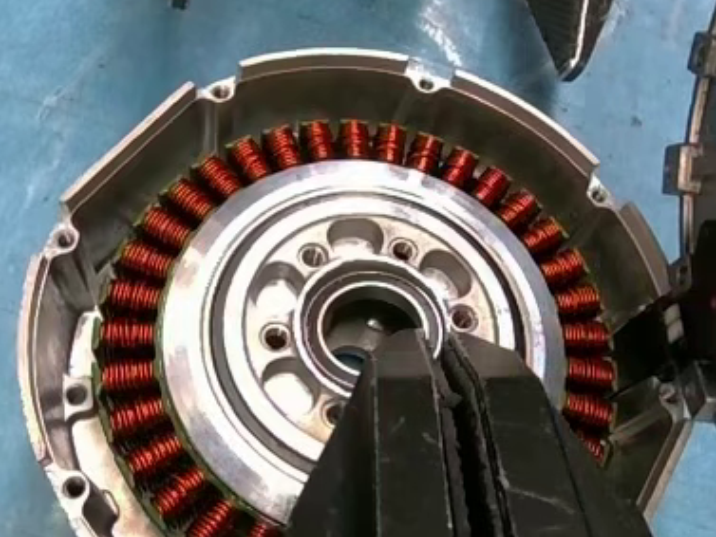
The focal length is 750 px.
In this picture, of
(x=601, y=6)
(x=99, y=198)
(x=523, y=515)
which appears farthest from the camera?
(x=601, y=6)

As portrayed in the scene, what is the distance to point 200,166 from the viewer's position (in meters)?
0.116

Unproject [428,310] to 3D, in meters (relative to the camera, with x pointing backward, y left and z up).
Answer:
(-0.112, -0.010, -0.006)

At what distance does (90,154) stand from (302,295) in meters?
0.068

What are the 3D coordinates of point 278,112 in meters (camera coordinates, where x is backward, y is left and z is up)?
(-0.122, 0.013, 0.025)

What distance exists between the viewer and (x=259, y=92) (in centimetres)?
11.8

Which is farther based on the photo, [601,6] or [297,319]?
[601,6]

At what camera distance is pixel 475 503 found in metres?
0.066

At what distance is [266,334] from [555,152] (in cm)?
5.5

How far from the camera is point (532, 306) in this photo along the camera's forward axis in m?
0.114

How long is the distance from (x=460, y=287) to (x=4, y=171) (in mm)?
92

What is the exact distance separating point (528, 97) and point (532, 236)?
0.212ft

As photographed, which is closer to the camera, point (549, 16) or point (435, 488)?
point (435, 488)

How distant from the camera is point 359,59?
0.117 metres

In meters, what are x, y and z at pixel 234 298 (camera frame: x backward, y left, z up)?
(-0.107, 0.018, -0.004)

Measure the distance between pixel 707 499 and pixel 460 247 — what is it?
73 mm

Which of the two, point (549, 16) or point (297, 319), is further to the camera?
point (549, 16)

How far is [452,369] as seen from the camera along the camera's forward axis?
92 millimetres

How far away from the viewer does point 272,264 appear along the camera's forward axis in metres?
0.110

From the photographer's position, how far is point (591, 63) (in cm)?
18.3

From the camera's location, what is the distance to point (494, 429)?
0.233ft

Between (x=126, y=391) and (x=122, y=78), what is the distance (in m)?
0.084

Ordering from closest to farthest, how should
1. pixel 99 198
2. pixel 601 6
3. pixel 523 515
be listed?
1. pixel 523 515
2. pixel 99 198
3. pixel 601 6
